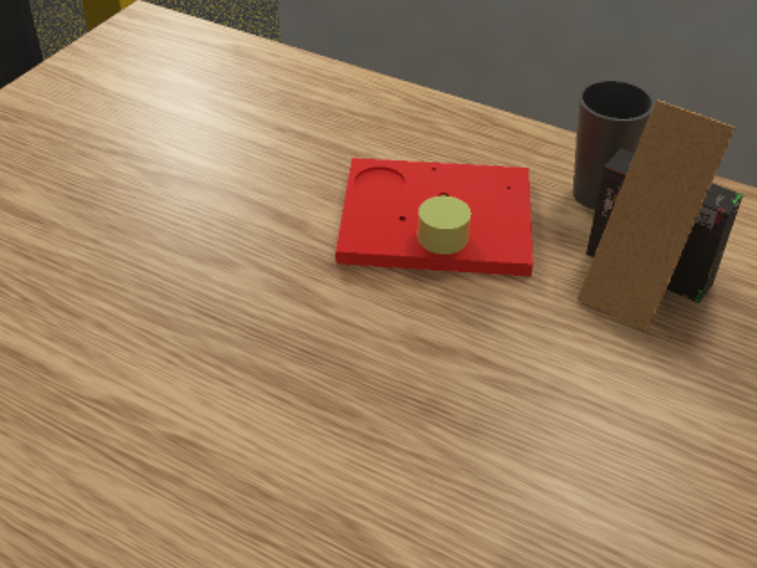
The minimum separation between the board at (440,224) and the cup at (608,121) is 41 millimetres.
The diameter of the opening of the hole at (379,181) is 48 millimetres.
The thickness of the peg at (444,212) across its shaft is 45 millimetres.
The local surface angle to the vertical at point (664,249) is 29°.
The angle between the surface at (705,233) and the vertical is 0°.
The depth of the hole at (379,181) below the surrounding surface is 4 millimetres.
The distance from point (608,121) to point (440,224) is 168 millimetres.
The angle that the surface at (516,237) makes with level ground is 0°.
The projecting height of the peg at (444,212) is 28 millimetres.
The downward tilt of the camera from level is 44°.
